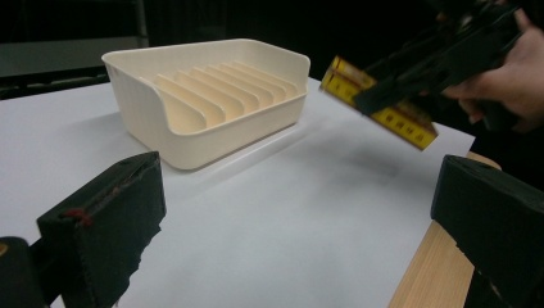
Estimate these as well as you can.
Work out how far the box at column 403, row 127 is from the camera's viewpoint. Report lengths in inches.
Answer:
10.6 in
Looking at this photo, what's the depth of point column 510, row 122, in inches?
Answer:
11.1 in
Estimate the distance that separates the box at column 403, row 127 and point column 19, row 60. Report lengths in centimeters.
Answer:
185.5 cm
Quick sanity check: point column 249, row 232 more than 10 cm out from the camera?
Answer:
Yes
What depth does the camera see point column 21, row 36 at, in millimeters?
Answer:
1415 mm
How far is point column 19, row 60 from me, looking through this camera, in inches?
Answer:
55.1 in
